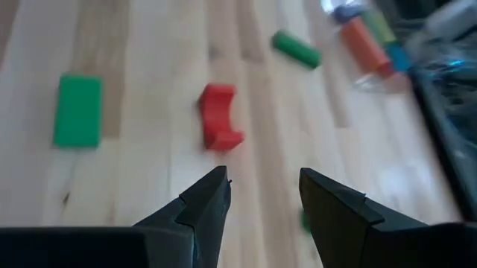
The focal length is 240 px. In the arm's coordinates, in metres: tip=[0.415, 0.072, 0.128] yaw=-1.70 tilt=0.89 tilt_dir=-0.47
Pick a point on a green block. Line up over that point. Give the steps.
Green block: at (80, 96)
Spot straight below the gripper: (198, 215)
Offset right in the picture ≈ -0.113 m
Offset up in the picture ≈ 0.085 m
Picture right, in the arm's axes = (cos(yaw), sin(yaw)) = (cos(-1.70), sin(-1.70)) = (-0.129, -0.992)
Picture up, in the arm's axes = (-sin(yaw), cos(yaw)) = (0.992, -0.129)
Move = offset right × picture right + offset up × picture up = -0.113 × (-0.129, -0.992) + 0.085 × (0.992, -0.129) = (0.099, 0.101) m
Target = tip + move = (0.415, 0.072) + (0.099, 0.101) = (0.514, 0.173) m
Length of the move = √(0.099² + 0.101²) = 0.141 m
Lined up before moving (within 0.02 m)? 0.141 ≥ 0.02, so no
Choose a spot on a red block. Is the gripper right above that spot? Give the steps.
Red block: at (222, 138)
Spot straight below the gripper: (198, 215)
Offset right in the picture ≈ 0.010 m
Offset up in the picture ≈ 0.064 m
Picture right, in the arm's axes = (cos(yaw), sin(yaw)) = (cos(-1.70), sin(-1.70)) = (-0.129, -0.992)
Picture up, in the arm's axes = (-sin(yaw), cos(yaw)) = (0.992, -0.129)
Move = offset right × picture right + offset up × picture up = 0.010 × (-0.129, -0.992) + 0.064 × (0.992, -0.129) = (0.062, -0.018) m
Target = tip + move = (0.415, 0.072) + (0.062, -0.018) = (0.477, 0.054) m
Length of the move = √(0.062² + (-0.018)²) = 0.065 m
Lined up (within 0.02 m)? 0.065 ≥ 0.02, so no
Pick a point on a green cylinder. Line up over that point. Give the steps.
Green cylinder: at (285, 42)
Spot straight below the gripper: (198, 215)
Offset right in the picture ≈ 0.097 m
Offset up in the picture ≈ 0.234 m
Picture right, in the arm's axes = (cos(yaw), sin(yaw)) = (cos(-1.70), sin(-1.70)) = (-0.129, -0.992)
Picture up, in the arm's axes = (-sin(yaw), cos(yaw)) = (0.992, -0.129)
Move = offset right × picture right + offset up × picture up = 0.097 × (-0.129, -0.992) + 0.234 × (0.992, -0.129) = (0.220, -0.126) m
Target = tip + move = (0.415, 0.072) + (0.220, -0.126) = (0.635, -0.054) m
Length of the move = √(0.220² + (-0.126)²) = 0.254 m
Lined up before moving (within 0.02 m)? 0.254 ≥ 0.02, so no
